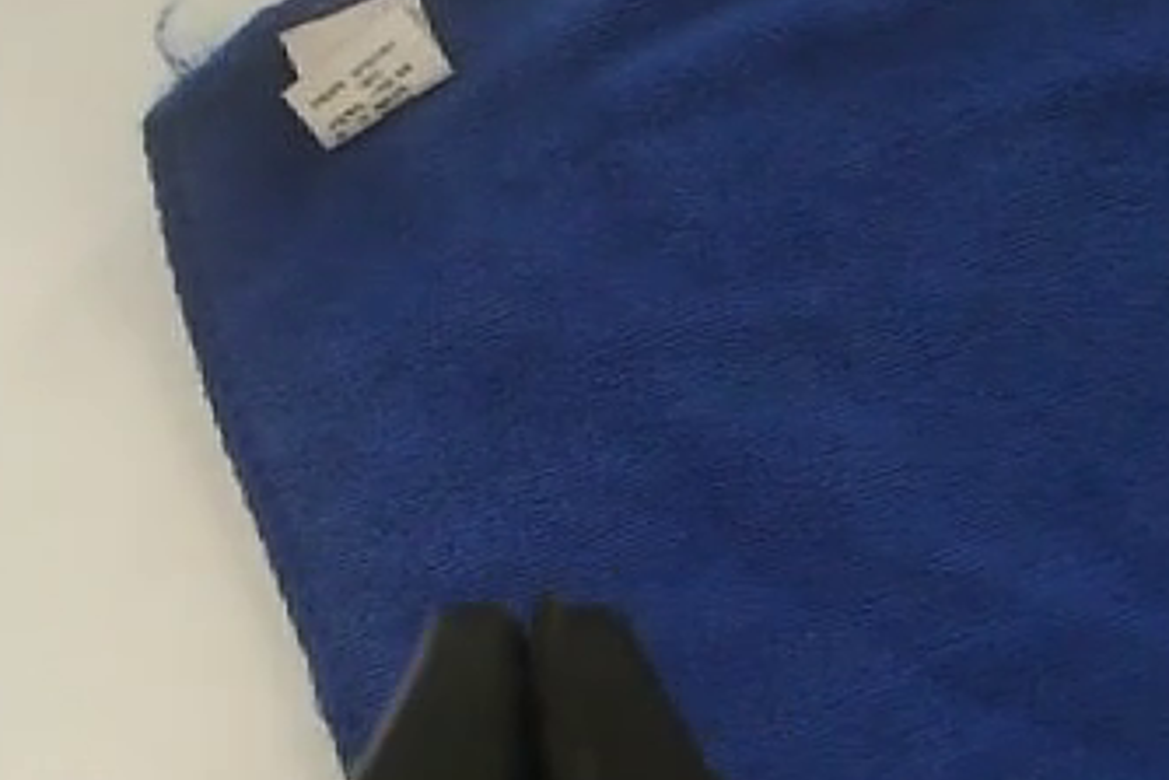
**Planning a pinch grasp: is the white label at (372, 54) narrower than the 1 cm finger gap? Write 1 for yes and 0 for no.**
0

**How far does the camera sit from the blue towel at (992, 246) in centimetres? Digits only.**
27.7

